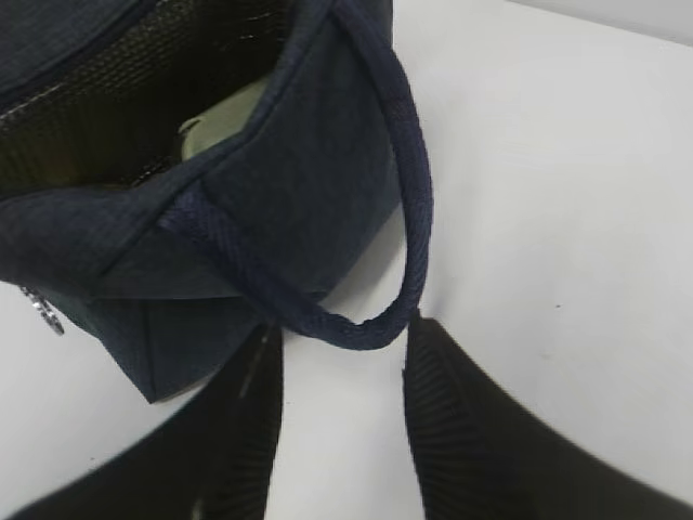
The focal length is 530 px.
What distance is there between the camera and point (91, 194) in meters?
0.172

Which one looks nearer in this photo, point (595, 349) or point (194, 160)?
point (194, 160)

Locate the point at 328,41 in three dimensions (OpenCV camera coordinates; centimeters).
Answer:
(-0.8, -7.4, 19.8)

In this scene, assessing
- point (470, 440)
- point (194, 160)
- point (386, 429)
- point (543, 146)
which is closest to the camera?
point (470, 440)

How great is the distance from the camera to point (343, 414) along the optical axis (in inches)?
11.04

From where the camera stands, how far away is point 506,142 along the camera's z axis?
0.389 m

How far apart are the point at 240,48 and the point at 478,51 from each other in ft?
0.754

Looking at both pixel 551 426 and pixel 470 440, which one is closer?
pixel 470 440

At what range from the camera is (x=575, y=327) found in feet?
0.975

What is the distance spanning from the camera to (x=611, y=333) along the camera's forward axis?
293mm

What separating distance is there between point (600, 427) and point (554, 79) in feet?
0.909

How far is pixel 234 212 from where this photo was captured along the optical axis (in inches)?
6.98

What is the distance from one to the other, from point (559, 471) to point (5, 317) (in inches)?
14.41

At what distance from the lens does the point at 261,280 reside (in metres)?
0.179

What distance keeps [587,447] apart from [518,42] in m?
0.340

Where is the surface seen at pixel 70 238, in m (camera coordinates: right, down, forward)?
(-0.086, -0.001, 0.166)

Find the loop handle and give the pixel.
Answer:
(406, 195)

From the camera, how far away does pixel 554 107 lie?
1.333 feet
